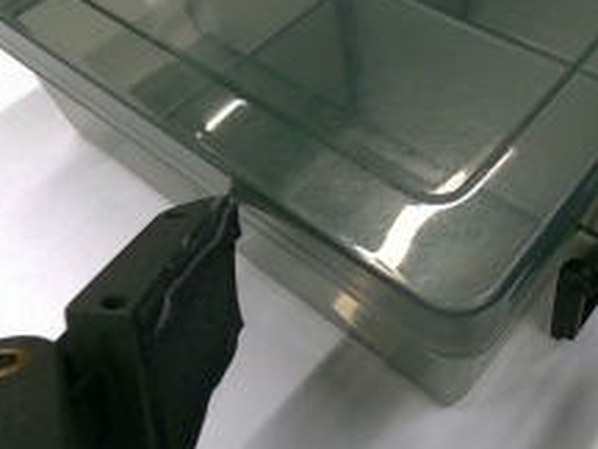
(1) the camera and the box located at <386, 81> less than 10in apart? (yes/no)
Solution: Yes.
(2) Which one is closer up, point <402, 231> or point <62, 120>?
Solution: Point <402, 231>.
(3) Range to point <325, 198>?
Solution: Approx. 3.6in.
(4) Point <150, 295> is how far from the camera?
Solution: Approx. 2.8in.
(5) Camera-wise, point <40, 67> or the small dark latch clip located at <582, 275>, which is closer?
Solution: The small dark latch clip located at <582, 275>.
